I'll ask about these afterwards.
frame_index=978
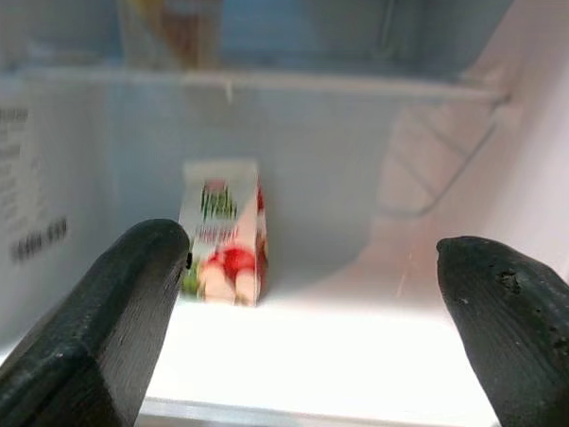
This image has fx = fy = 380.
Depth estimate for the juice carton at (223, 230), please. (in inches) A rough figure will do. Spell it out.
Twelve inches
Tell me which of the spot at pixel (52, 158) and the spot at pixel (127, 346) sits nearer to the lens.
The spot at pixel (127, 346)
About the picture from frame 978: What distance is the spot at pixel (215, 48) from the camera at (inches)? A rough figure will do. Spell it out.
Twelve inches
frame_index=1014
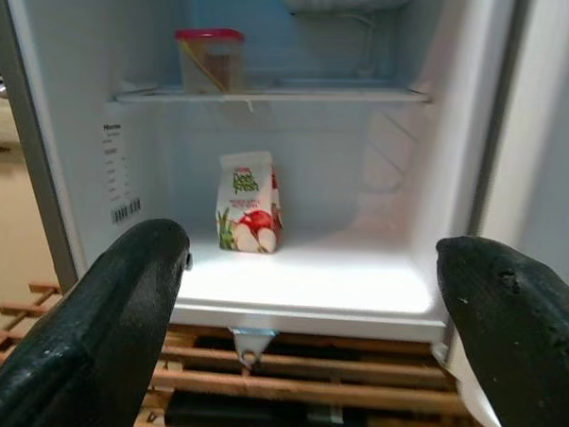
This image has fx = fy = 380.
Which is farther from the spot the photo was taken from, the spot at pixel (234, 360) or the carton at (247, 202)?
The carton at (247, 202)
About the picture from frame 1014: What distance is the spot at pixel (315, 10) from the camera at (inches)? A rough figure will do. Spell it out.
Twenty-two inches
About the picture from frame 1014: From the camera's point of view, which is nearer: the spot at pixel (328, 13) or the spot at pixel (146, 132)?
The spot at pixel (146, 132)
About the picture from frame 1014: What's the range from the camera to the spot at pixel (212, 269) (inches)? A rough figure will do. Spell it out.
Seventeen inches
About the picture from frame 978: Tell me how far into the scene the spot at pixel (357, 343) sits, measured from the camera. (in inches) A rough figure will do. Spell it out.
Twelve inches
